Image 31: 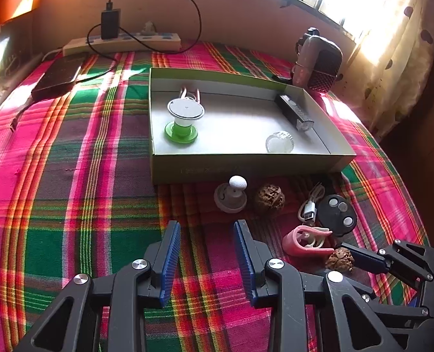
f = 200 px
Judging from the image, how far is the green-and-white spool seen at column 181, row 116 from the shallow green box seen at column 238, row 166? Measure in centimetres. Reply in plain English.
Best guess: 6.3 centimetres.
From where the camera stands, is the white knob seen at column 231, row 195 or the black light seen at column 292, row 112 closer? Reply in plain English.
It looks like the white knob is nearer.
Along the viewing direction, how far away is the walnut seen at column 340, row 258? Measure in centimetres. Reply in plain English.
Somewhere near 12.6 centimetres.
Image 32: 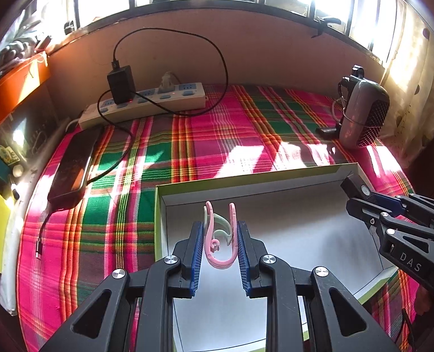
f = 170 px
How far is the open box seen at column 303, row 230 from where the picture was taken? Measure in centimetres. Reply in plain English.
Its depth is about 15.5 centimetres.
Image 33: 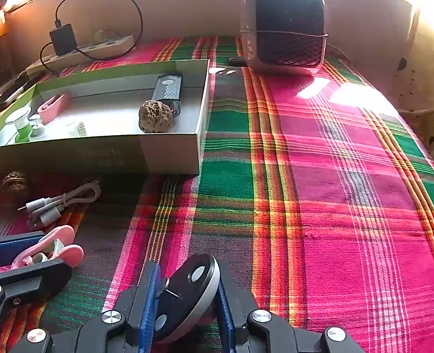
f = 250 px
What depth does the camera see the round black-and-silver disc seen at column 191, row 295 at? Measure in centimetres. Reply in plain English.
Estimated at 8.8 centimetres.
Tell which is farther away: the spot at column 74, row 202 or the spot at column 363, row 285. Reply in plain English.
I think the spot at column 74, row 202.
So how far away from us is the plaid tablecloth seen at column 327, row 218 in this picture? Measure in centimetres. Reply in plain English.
15.2 centimetres from the camera.
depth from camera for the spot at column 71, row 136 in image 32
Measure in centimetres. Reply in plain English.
About 25.7 centimetres.
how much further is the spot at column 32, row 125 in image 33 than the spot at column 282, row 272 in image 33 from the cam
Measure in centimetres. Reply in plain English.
Roughly 10.6 centimetres farther from the camera.
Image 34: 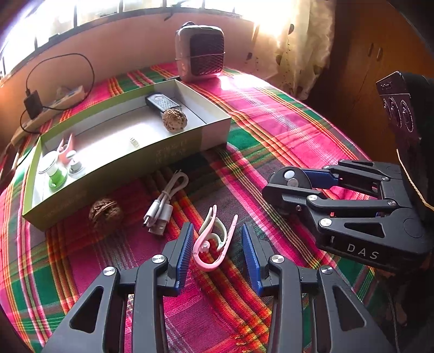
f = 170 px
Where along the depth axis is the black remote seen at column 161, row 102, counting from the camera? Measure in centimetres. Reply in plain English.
About 19.9 centimetres.
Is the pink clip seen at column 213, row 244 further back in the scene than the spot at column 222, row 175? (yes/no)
No.
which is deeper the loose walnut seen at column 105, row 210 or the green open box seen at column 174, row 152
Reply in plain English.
The green open box is further away.
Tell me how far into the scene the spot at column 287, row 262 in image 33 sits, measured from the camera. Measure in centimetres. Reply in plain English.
I'd estimate 13.1 centimetres.
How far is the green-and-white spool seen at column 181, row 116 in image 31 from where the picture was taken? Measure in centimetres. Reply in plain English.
It's 16.3 centimetres away.
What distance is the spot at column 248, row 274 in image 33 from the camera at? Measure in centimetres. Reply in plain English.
I'd estimate 12.5 centimetres.
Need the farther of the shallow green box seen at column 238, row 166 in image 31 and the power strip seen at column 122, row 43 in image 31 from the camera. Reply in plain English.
My answer is the power strip.
